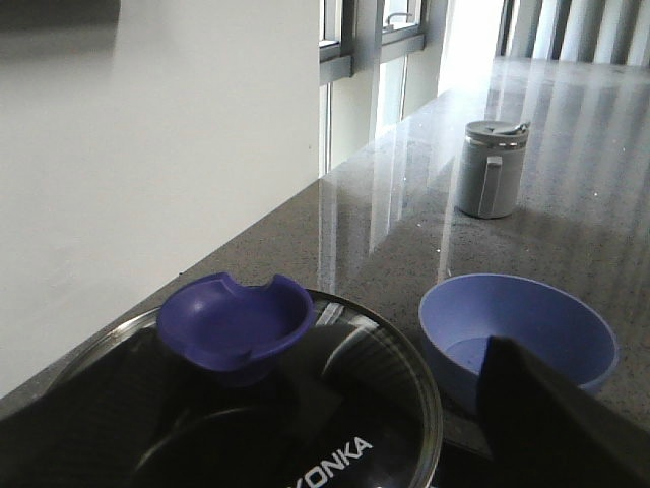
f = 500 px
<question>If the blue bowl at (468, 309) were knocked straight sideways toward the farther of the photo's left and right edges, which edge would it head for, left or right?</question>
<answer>left</answer>
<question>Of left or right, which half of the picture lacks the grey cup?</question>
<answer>left</answer>
